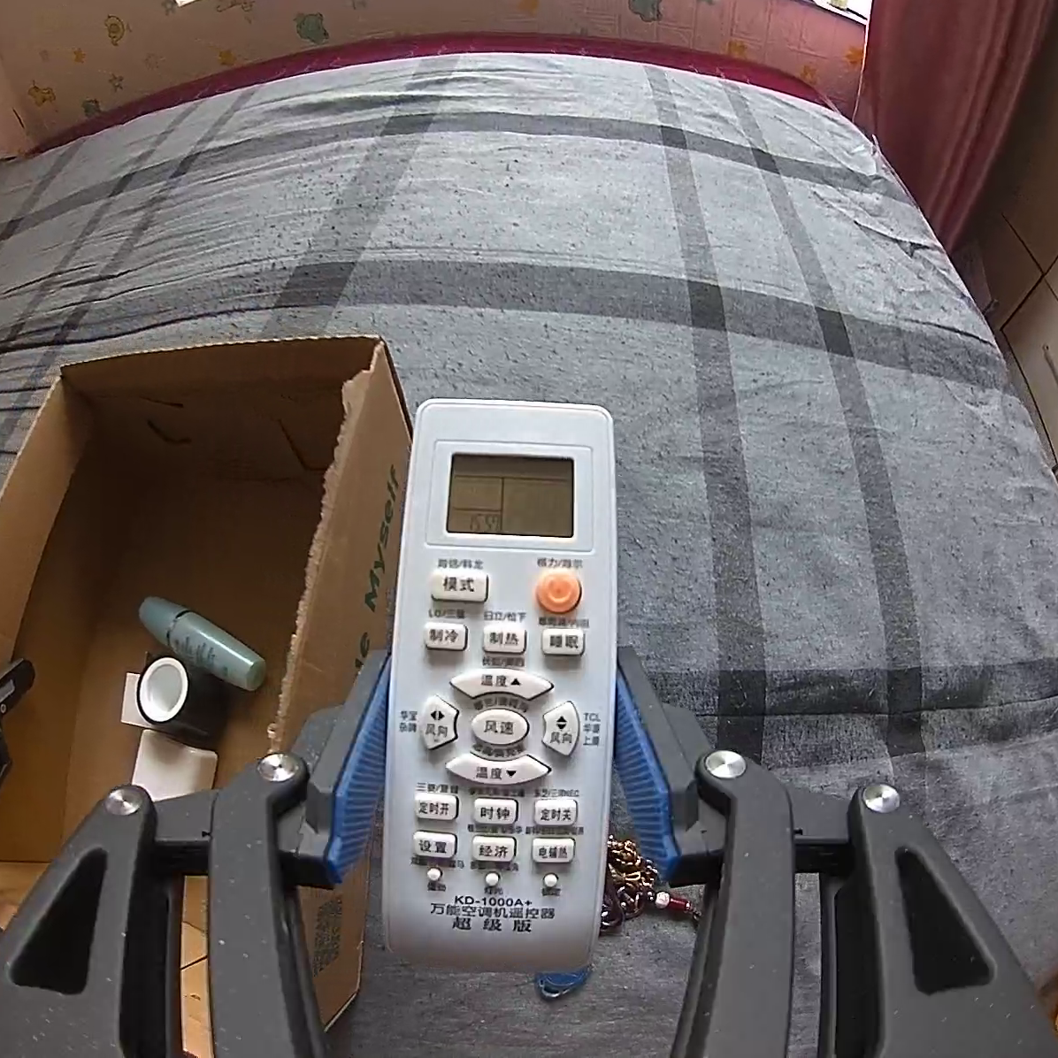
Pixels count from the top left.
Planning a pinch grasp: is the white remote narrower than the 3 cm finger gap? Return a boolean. false
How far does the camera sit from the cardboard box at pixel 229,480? approx. 31.6 cm
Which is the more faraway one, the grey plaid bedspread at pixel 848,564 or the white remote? the grey plaid bedspread
